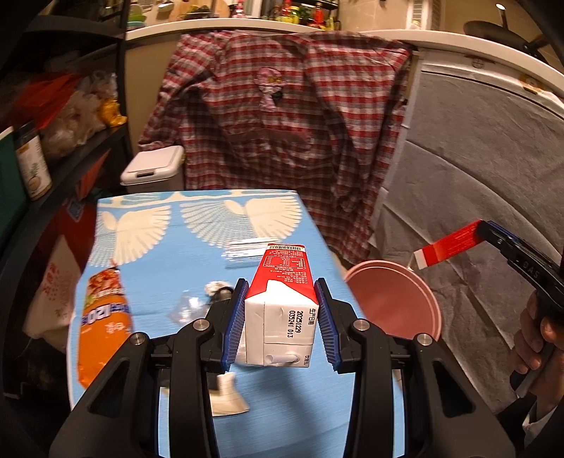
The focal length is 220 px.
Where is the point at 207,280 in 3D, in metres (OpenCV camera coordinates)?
(-0.121, 0.082, 0.329)

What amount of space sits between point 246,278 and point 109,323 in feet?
0.756

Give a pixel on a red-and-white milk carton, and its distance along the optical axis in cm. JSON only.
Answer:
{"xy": [281, 314], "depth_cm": 9.6}

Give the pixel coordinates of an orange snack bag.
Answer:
(102, 324)

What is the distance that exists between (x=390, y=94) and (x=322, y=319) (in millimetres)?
606

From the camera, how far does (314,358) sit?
0.802 feet

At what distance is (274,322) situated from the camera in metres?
0.097

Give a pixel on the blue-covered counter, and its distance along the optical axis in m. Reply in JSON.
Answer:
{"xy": [183, 268], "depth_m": 0.339}

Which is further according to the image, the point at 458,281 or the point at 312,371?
the point at 458,281

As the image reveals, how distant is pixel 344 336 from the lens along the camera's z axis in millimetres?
71

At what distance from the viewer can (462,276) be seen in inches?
12.94

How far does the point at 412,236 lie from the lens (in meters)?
0.471

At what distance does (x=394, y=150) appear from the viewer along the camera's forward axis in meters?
0.498

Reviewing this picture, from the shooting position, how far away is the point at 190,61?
0.498 meters

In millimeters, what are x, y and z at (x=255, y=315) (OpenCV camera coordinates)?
(-13, 41, 98)

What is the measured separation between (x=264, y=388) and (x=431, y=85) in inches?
25.51

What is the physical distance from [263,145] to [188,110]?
30.3 cm

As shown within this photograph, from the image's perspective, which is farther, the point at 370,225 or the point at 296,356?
the point at 370,225

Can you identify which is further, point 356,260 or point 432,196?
point 356,260

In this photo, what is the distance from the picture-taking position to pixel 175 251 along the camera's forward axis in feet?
1.189

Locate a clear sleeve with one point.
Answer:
(243,248)
